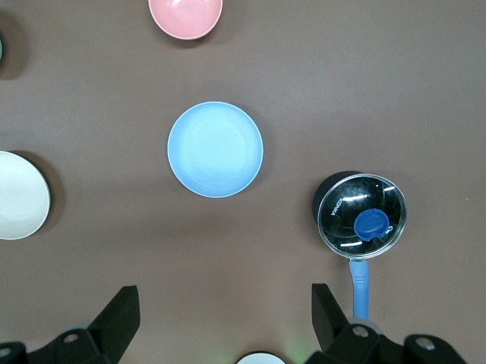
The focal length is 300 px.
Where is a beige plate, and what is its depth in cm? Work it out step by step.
Position in the image: (19, 195)
Endpoints: (25, 159), (25, 237)
Apparent size = 237 − 159 = 78 px
Actual size ≈ 16.8 cm
Depth = focal length × actual size ÷ apparent size = 300 × 16.8 ÷ 78 = 64.6 cm
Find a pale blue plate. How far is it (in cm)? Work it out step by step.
Position in the image: (214, 149)
Endpoints: (167, 150), (263, 150)
Apparent size = 263 − 167 = 96 px
Actual size ≈ 19.9 cm
Depth = focal length × actual size ÷ apparent size = 300 × 19.9 ÷ 96 = 62.2 cm
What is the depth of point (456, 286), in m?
0.668
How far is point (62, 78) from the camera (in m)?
0.608
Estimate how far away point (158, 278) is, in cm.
68.1
